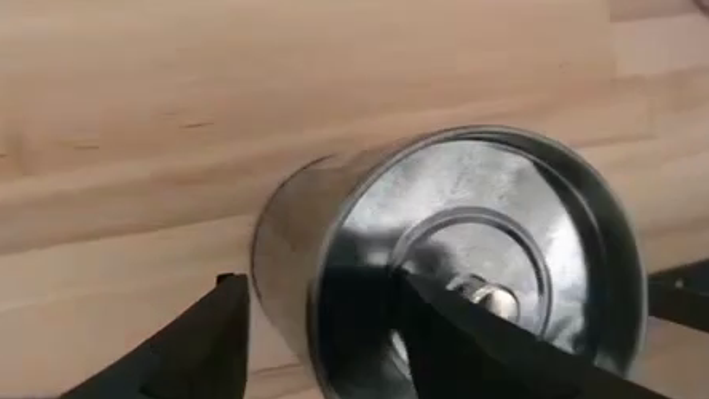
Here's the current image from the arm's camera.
Q1. Horizontal and vertical move so the jaws point at the silvery round holder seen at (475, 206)? Tell me briefly.
A1. Go 1.2 in right and 0.7 in up.

Q2. How far forward of the tool tip is the silvery round holder, along the tool axis? Tell me briefly.
A2. 0.4 in along the approach axis.

